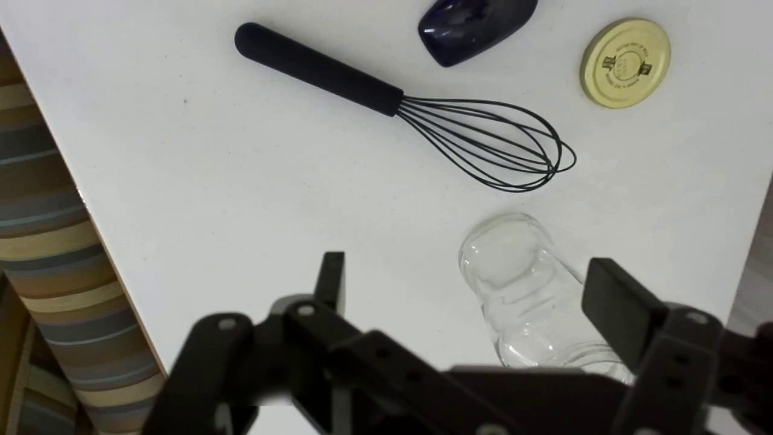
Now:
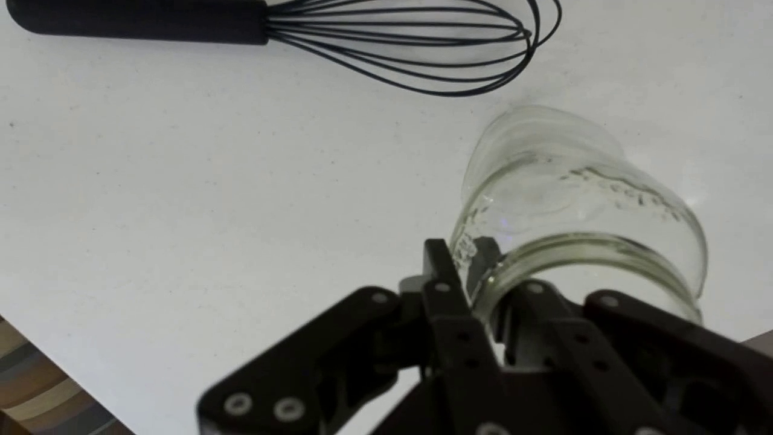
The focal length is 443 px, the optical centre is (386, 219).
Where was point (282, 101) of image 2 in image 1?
[380, 150]
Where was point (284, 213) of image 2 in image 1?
[346, 221]
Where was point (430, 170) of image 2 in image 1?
[455, 223]
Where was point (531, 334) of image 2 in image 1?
on the gripper
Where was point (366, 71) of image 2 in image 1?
[443, 150]
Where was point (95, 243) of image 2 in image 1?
[200, 199]
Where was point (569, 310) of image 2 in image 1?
on the gripper
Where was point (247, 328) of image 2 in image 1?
[282, 293]
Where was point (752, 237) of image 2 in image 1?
hidden
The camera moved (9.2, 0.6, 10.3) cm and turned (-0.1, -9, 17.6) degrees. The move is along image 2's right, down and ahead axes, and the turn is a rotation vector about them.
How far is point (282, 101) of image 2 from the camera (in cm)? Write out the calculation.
Match in image 1: (380, 150)
Lens distortion: small
Corrected for the turn = (380, 150) rotated by (0.1, 9, -17.6) degrees = (428, 143)
Parallax in x = 428 - 282 = 146 px
Pixels from centre = 428 - 386 = 42 px
Depth = (focal length * move right - pixels from centre * move ahead) / parallax = (443 * 9.2 - 42 * 10.3) / 146 = (4075.6 - 432.6) / 146 = 3643 / 146 = 25.0 cm
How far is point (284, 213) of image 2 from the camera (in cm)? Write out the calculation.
Match in image 1: (346, 221)
Lens distortion: small
Corrected for the turn = (346, 221) rotated by (0.1, 9, -17.6) degrees = (417, 222)
Parallax in x = 417 - 284 = 133 px
Pixels from centre = 417 - 386 = 31 px
Depth = (focal length * move right - pixels from centre * move ahead) / parallax = (443 * 9.2 - 31 * 10.3) / 133 = (4075.6 - 319.3) / 133 = 3756.3 / 133 = 28.2 cm
